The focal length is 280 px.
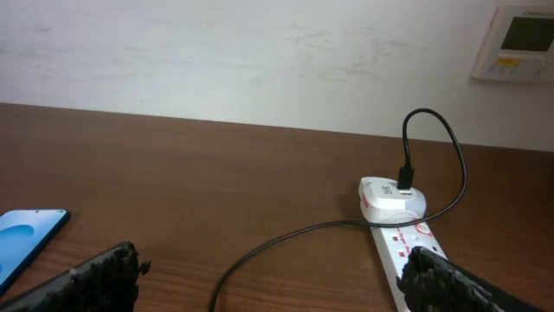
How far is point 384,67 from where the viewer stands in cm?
54.6

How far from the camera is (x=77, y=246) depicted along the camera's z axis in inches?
12.11

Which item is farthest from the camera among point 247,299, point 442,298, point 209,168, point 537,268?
point 209,168

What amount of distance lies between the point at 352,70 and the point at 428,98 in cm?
16.7

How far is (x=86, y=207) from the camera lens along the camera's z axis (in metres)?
0.363

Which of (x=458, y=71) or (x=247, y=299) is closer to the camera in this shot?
(x=247, y=299)

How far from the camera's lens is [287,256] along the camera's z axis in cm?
31.4

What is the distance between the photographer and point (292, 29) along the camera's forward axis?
1.739 ft

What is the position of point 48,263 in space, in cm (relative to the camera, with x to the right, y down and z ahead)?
(-23.3, 11.1, 28.7)

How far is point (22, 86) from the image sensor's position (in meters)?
0.629

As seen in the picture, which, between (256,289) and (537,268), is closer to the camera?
(256,289)

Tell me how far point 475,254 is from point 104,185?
19.62 inches

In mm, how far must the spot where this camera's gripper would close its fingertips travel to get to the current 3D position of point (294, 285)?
211

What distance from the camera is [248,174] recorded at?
45.3 centimetres

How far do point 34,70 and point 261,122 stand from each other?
1.682ft

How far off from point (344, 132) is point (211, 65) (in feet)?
1.027

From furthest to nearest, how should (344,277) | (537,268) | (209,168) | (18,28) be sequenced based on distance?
(18,28) → (209,168) → (537,268) → (344,277)

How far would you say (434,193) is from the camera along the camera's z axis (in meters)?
0.436

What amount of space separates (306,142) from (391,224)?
0.273 metres

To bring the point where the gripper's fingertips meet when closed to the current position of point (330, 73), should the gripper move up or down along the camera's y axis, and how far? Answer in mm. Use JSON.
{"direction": "up", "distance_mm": 198}

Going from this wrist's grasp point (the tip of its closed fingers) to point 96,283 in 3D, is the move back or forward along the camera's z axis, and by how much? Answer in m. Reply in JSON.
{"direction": "back", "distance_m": 0.021}

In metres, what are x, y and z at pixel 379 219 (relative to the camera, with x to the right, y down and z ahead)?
(0.123, 0.076, 0.328)

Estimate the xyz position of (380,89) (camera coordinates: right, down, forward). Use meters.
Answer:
(0.214, -0.132, 0.566)

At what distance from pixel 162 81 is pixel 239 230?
40.7 centimetres

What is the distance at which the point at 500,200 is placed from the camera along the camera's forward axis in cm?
43.0

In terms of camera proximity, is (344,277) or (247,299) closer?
(247,299)

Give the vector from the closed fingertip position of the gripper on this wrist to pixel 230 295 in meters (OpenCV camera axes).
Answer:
(-0.042, 0.100, 0.173)
